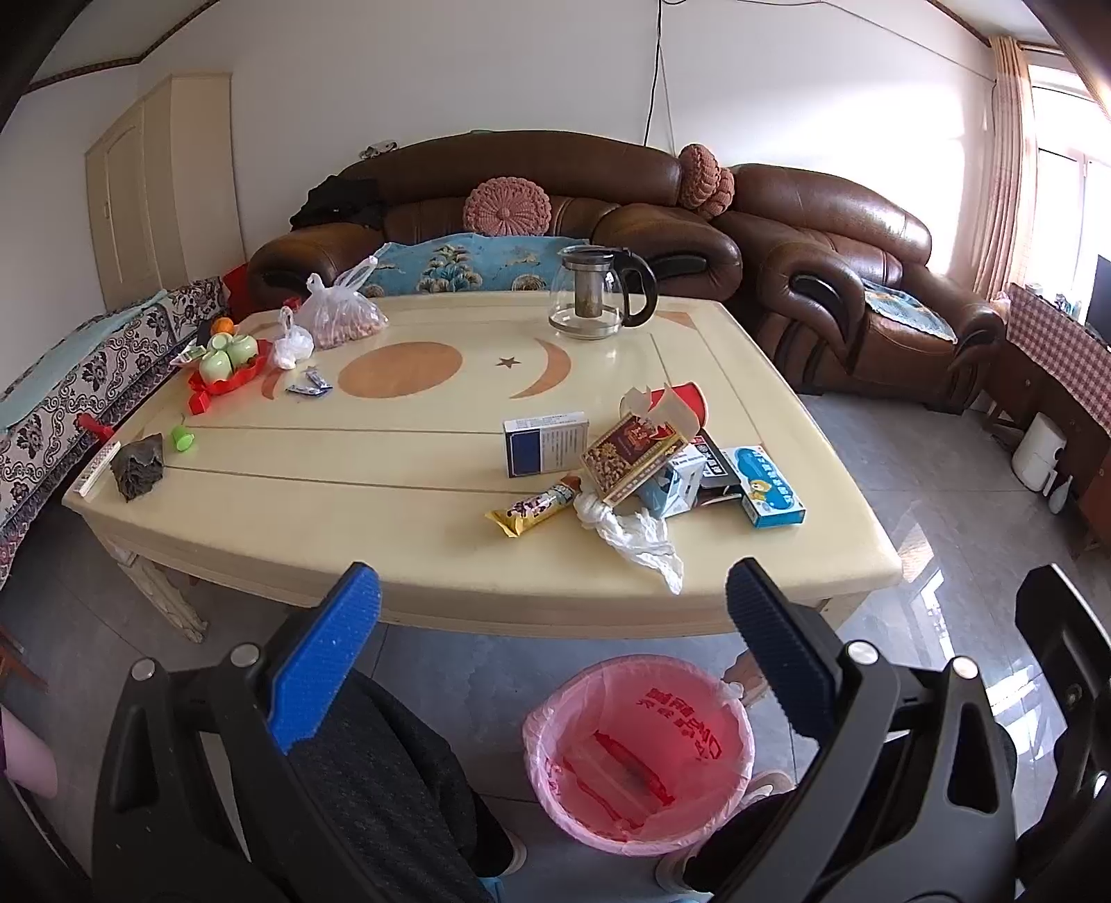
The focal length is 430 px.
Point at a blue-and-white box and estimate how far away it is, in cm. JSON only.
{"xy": [549, 443], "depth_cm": 42.9}
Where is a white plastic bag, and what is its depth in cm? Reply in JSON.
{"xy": [295, 346], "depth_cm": 65.2}
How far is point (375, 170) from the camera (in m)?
1.608
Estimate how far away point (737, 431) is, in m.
0.520
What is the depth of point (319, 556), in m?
0.354
